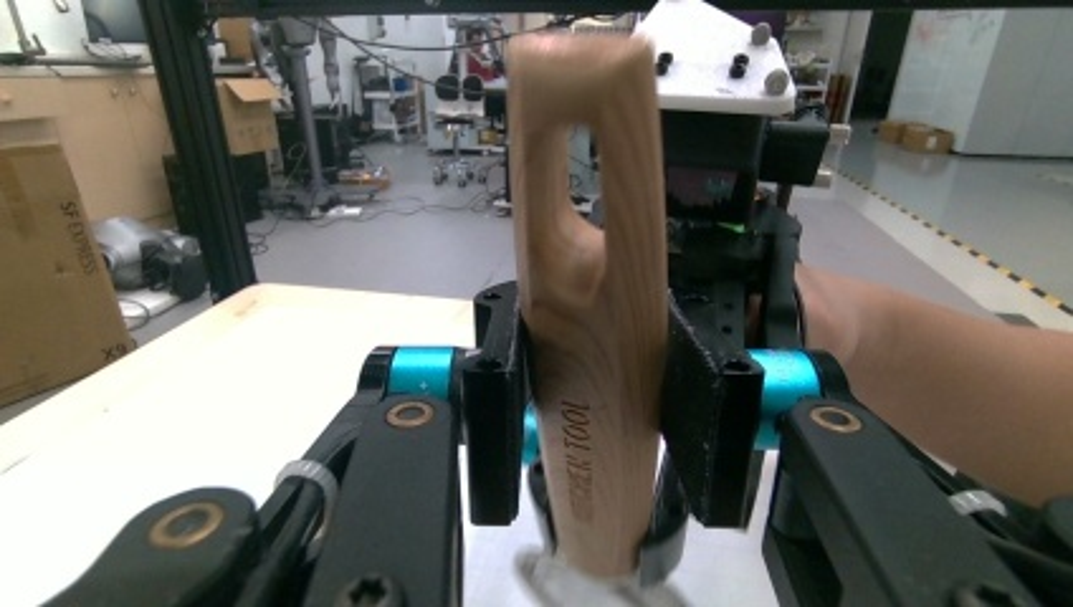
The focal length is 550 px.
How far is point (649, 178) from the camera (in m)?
0.077
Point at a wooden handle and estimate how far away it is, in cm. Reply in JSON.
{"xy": [583, 82], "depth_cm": 7.4}
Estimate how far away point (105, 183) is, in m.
2.548
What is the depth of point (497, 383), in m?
0.076
